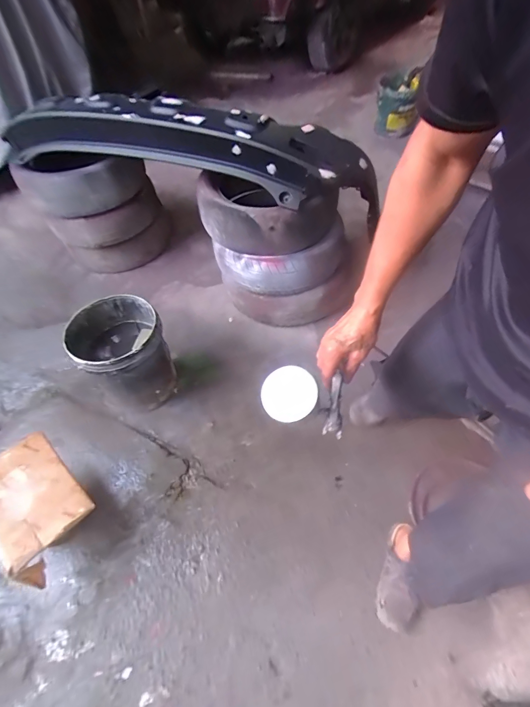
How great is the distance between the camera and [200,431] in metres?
1.29

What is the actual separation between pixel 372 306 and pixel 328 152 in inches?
32.07

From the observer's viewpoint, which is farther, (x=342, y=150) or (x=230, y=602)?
(x=342, y=150)

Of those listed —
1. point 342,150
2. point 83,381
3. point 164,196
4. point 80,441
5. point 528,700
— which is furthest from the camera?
point 164,196

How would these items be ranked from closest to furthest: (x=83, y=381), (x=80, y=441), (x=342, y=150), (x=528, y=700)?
1. (x=528, y=700)
2. (x=342, y=150)
3. (x=80, y=441)
4. (x=83, y=381)

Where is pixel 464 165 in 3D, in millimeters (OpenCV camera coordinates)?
(229, -215, 402)

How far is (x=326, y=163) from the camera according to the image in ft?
3.64

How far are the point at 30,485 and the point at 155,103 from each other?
3.958ft

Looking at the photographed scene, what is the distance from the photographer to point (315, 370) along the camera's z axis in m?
1.44

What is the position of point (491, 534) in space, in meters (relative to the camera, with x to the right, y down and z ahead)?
(0.363, 0.291, 0.564)

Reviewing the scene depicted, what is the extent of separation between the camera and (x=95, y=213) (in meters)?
1.54

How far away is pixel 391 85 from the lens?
2.27 metres

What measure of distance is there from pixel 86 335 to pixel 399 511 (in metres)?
1.21

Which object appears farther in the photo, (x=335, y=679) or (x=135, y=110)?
(x=135, y=110)

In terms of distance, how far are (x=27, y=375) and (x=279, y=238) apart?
3.861 ft

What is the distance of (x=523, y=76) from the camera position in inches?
8.03

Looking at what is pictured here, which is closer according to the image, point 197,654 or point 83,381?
point 197,654

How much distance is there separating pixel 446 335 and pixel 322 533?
30.45 inches

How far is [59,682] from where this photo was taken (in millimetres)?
858

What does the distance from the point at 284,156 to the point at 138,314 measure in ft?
2.42

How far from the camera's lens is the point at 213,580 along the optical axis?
1.00 m

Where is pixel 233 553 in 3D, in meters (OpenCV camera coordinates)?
(-0.095, 0.595, 1.042)

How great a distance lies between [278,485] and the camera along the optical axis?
3.824 ft
